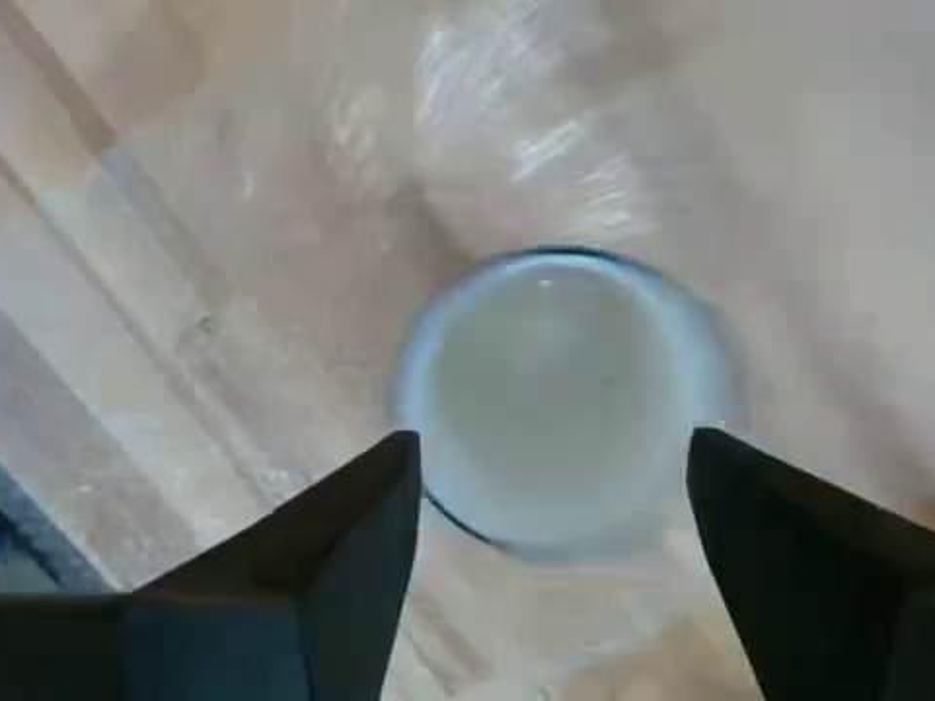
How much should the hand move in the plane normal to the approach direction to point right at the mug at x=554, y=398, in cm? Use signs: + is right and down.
1.1, 6.0
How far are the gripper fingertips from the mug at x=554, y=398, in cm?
16.8
